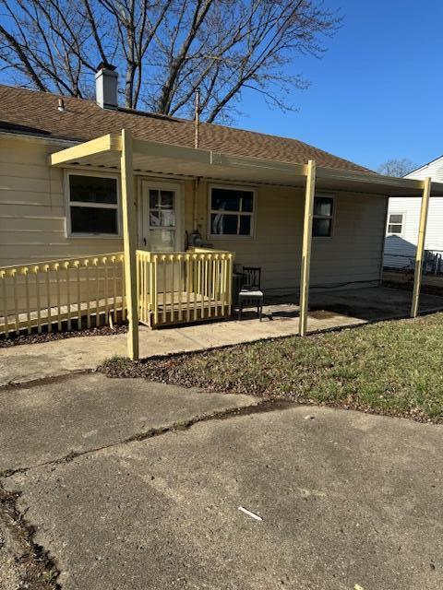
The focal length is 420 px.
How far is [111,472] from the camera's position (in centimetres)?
297

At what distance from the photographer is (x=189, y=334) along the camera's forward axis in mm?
6633

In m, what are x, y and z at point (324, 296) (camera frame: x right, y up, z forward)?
(2.65, -0.04, 10.86)

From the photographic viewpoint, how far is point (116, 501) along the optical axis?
2658mm

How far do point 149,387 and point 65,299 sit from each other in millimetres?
3673

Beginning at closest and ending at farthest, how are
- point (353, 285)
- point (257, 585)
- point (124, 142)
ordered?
point (257, 585) → point (124, 142) → point (353, 285)

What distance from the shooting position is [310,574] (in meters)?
2.13

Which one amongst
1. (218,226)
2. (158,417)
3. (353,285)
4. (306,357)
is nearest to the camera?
(158,417)

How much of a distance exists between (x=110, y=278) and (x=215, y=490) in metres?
5.63

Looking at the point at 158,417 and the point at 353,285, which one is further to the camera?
the point at 353,285

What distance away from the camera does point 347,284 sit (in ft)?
40.2

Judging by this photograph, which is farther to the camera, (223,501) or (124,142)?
(124,142)

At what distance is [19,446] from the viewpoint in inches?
130

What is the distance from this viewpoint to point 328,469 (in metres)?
3.09

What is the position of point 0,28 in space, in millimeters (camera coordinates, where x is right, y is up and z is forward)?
(-9275, 11211, 17688)

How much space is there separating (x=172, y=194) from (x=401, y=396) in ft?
20.0

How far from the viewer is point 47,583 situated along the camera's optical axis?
79.3 inches

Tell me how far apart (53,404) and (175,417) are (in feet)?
4.03

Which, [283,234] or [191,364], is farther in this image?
[283,234]

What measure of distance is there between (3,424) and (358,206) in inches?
429

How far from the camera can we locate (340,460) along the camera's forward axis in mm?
3219

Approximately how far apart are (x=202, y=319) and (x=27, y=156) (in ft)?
13.0

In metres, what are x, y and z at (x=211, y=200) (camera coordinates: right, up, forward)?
(-0.21, 2.08, 9.27)
